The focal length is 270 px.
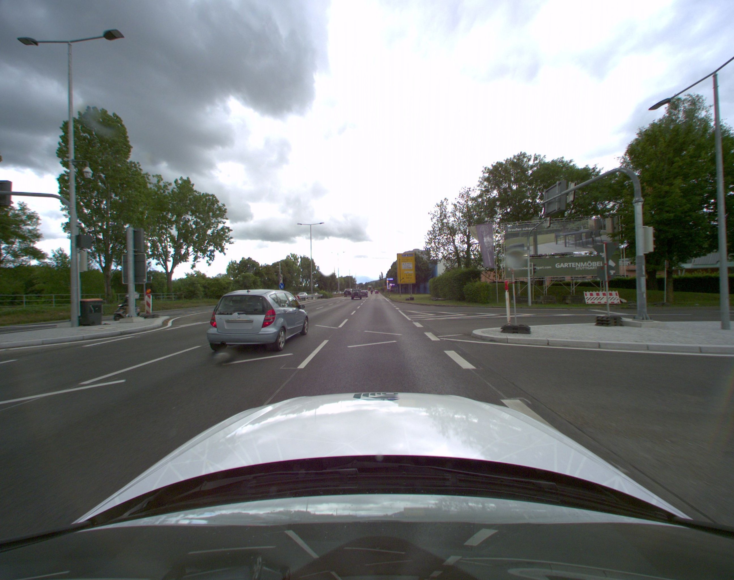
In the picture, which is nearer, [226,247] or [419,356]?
[419,356]

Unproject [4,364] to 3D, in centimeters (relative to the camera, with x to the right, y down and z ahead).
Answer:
(-805, 164, 602)

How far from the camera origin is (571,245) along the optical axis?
71.9ft

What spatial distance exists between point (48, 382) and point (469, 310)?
19308 mm

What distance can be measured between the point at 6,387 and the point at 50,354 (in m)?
3.07

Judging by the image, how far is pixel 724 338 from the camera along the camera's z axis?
7.39 meters

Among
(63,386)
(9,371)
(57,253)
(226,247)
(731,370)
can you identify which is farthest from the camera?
(226,247)

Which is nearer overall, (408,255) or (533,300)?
(533,300)

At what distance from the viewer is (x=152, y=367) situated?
5.66 meters

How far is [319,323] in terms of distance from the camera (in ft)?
42.5

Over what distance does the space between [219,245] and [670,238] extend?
53.2 metres

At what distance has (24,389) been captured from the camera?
4493 mm

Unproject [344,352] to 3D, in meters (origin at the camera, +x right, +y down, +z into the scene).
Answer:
(-0.71, 1.63, 7.08)

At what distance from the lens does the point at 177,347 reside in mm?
7639

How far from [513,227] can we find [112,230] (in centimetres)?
3925

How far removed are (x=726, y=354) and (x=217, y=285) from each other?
175 ft

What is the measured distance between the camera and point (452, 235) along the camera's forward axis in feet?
127

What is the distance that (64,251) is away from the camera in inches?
1356

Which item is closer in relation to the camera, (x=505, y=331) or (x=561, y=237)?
(x=505, y=331)

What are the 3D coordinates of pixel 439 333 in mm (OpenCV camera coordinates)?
(2373, 1588, 9731)

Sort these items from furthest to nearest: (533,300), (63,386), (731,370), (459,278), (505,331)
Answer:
(459,278) > (533,300) > (505,331) > (731,370) > (63,386)

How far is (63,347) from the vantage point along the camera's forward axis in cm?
788

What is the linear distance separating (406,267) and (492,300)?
92.3 ft
